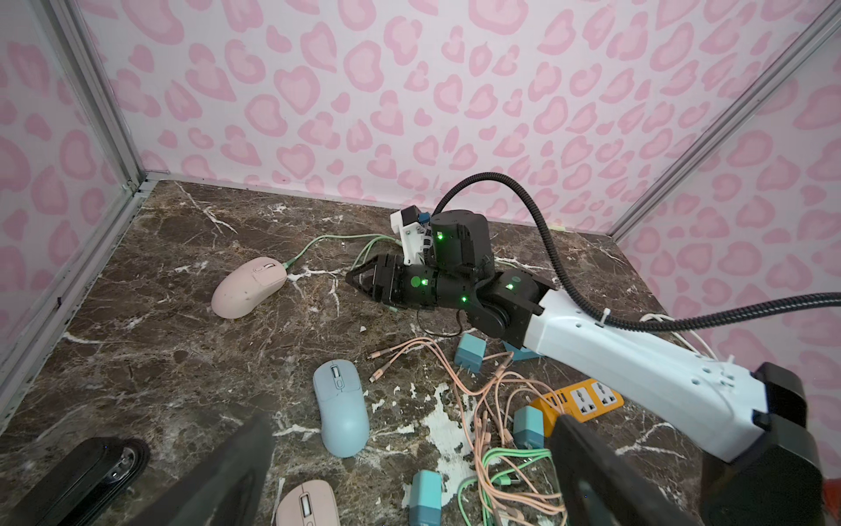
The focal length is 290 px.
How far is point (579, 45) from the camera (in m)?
0.526
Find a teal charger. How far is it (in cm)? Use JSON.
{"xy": [425, 495], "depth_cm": 32.3}
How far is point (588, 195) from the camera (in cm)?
78.6
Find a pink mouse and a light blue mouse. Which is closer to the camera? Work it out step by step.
Pink mouse: pixel (258, 278), depth ≈ 43.7 cm
Light blue mouse: pixel (337, 384), depth ≈ 37.7 cm
Compare the depths: 37.7 < 43.7
Closer to the camera: light blue mouse
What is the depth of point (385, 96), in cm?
53.9
